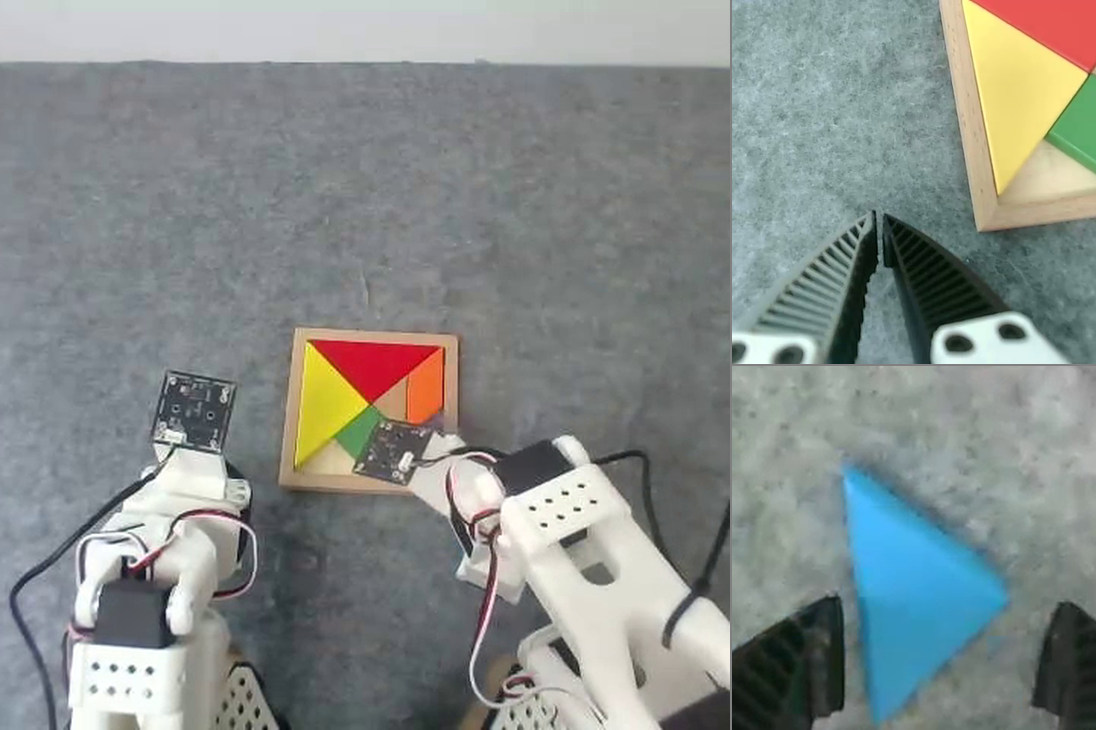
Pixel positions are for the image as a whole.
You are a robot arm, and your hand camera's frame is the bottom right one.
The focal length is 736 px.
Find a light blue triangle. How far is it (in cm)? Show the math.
Position in the image: (916, 587)
Edges: (858, 595), (1000, 577)
Size in the image = √((1000 - 858)² + (595 - 577)²) = 143 px
Physical size ≈ 2.3 cm
Distance from the camera = focal length · physical size / size in the image = 736 · 2.3 / 143 = 11.8 cm
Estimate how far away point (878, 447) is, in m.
0.114
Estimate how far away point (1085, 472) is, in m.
0.115
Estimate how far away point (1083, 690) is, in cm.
10.1
